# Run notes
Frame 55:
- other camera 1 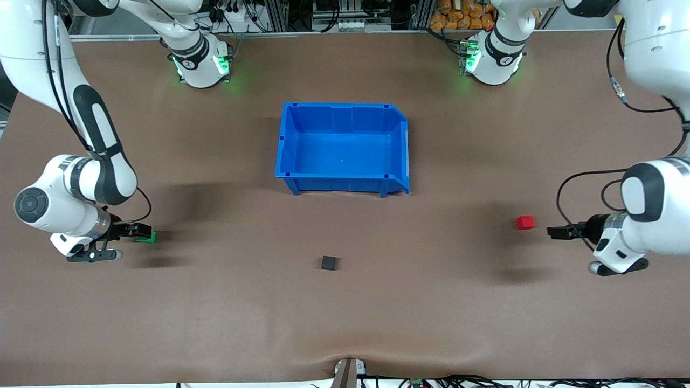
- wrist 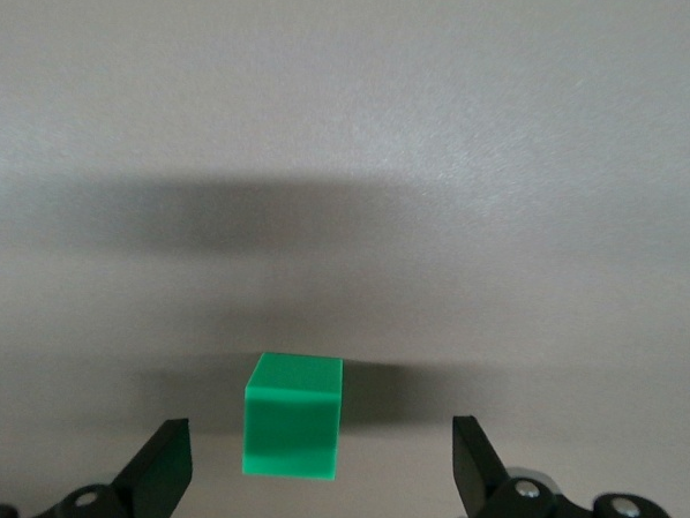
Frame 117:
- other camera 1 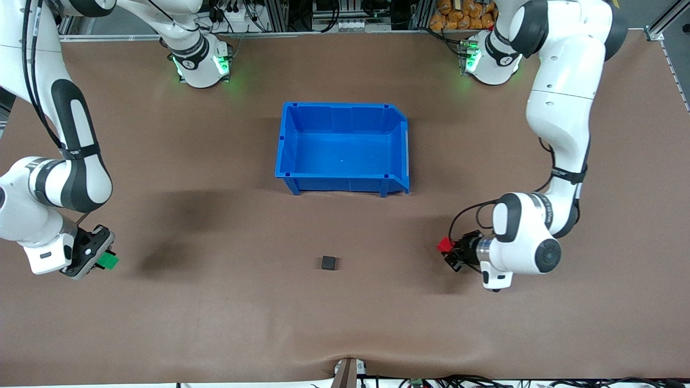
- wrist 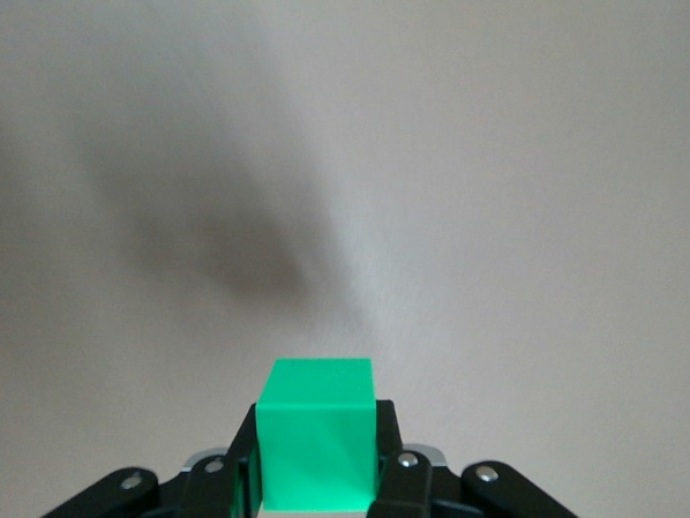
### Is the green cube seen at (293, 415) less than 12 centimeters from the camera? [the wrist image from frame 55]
No.

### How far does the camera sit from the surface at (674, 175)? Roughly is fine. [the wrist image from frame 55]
17 centimeters, roughly.

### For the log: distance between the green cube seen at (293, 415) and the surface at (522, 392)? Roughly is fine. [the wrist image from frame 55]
Estimated: 10 centimeters.

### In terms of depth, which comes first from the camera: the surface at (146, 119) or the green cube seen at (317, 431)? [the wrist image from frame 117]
It's the green cube seen at (317, 431).

